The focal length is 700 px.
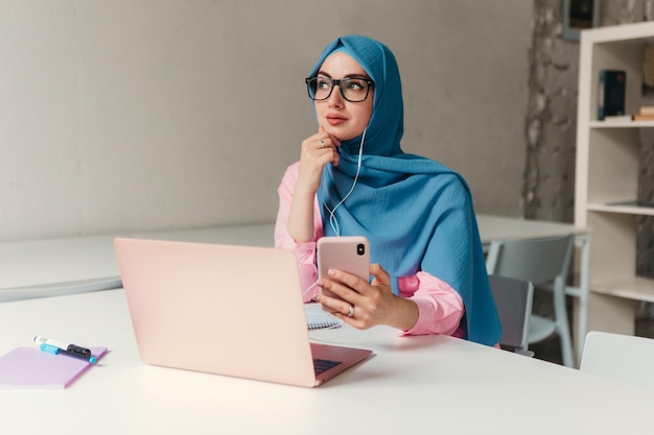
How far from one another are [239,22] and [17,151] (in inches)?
38.8

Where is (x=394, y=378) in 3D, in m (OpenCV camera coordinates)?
(0.10, 0.24, 1.04)

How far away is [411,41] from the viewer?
3303mm

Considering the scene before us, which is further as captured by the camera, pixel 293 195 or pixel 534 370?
pixel 293 195

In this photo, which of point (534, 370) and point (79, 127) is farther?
point (79, 127)

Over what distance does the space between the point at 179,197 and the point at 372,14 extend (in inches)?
48.6

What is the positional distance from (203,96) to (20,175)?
74cm

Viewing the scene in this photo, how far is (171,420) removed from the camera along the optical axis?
870mm

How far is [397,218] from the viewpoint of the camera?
4.87 ft

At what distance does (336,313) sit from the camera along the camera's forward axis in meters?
1.09

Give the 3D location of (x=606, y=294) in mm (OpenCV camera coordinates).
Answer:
(1330, 368, 3346)

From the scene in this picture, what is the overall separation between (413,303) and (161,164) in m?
1.68

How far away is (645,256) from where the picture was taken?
4309 mm

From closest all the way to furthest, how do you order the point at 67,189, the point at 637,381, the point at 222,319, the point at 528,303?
the point at 222,319 < the point at 637,381 < the point at 528,303 < the point at 67,189

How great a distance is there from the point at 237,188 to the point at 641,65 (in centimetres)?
203

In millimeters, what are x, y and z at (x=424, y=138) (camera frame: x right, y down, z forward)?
(474, -385, 3408)

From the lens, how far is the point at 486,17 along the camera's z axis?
3.58 meters

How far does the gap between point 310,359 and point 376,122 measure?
68 centimetres

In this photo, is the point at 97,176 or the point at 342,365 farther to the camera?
the point at 97,176

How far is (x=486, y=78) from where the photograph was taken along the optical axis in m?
3.62

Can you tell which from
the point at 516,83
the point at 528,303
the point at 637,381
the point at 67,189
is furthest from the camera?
the point at 516,83

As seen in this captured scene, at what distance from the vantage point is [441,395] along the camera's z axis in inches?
37.8

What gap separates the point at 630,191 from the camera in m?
3.43
